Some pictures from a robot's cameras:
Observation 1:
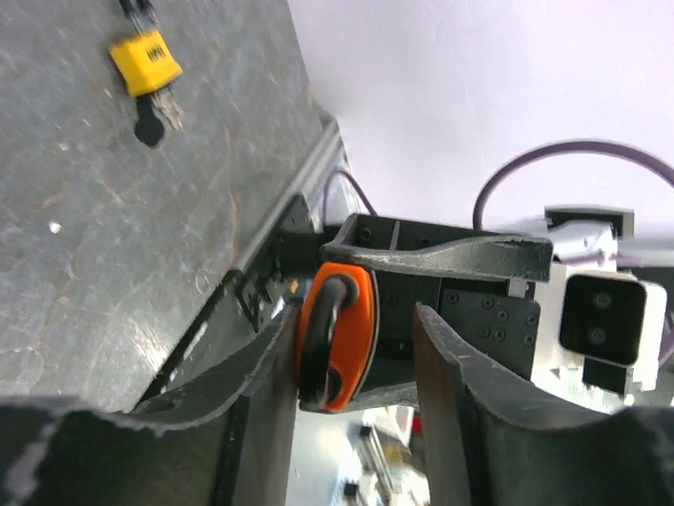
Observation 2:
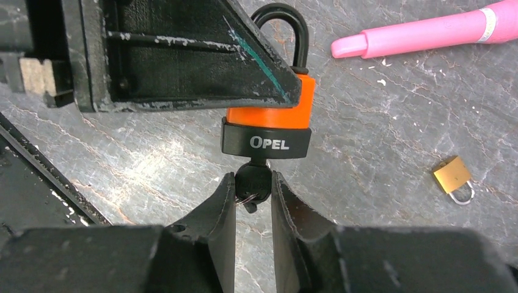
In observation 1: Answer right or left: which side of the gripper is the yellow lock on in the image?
Left
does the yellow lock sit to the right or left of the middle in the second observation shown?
Right
